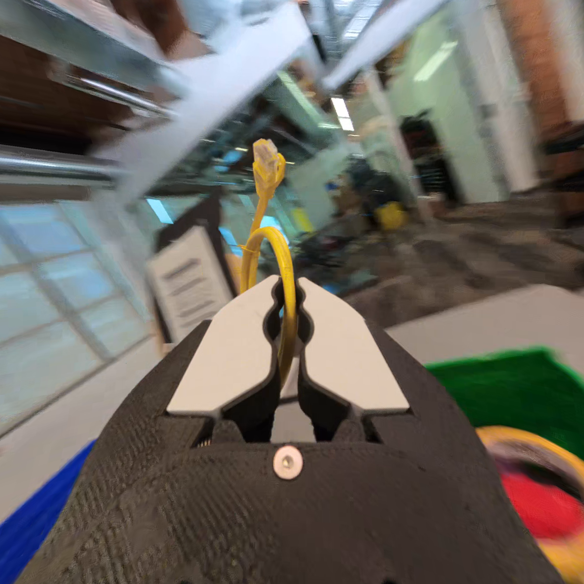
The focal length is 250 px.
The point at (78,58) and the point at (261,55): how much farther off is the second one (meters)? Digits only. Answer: 0.58
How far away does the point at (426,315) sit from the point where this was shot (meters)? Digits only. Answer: 1.83
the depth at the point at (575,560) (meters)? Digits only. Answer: 0.15
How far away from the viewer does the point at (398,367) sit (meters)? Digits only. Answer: 0.08
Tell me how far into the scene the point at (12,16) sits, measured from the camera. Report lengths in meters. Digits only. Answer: 1.31
